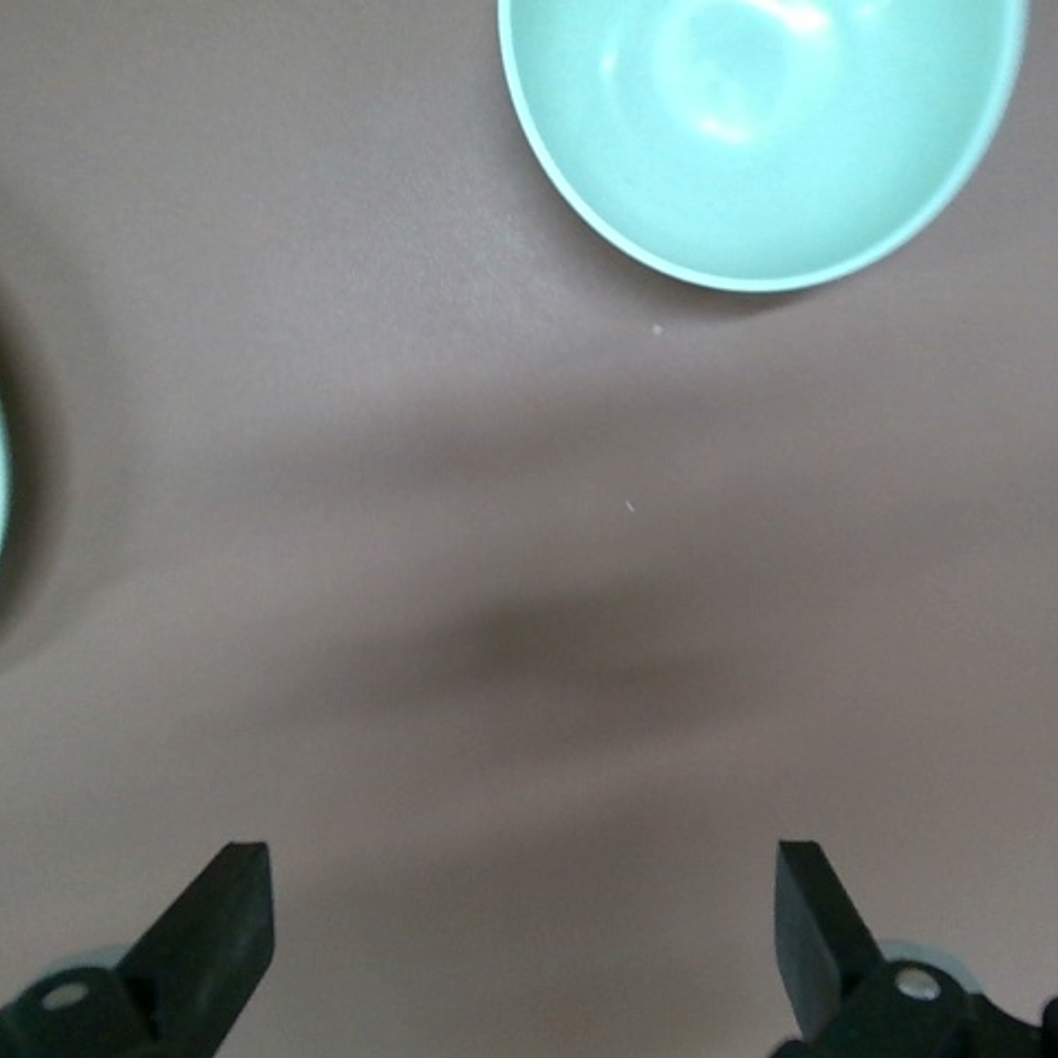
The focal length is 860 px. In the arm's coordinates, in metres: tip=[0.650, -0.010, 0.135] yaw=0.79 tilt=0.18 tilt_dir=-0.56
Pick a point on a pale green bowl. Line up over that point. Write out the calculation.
Pale green bowl: pixel (761, 131)
Going straight down, the gripper lands at: (534, 607)
Offset right in the image ≈ 0.076 m
Offset up in the image ≈ 0.157 m
Image right, in the arm's axes = (cos(yaw), sin(yaw)) = (cos(0.79), sin(0.79)) = (0.704, 0.710)
Image up, in the arm's axes = (-sin(yaw), cos(yaw)) = (-0.710, 0.704)
Move = offset right * image right + offset up * image up = 0.076 * (0.704, 0.710) + 0.157 * (-0.710, 0.704) = (-0.058, 0.164) m
Target = tip + move = (0.650, -0.010) + (-0.058, 0.164) = (0.592, 0.154) m
Length of the move = sqrt((-0.058)^2 + 0.164^2) = 0.174 m
Already lined up (within 0.02 m)? 0.174 >= 0.02, so no
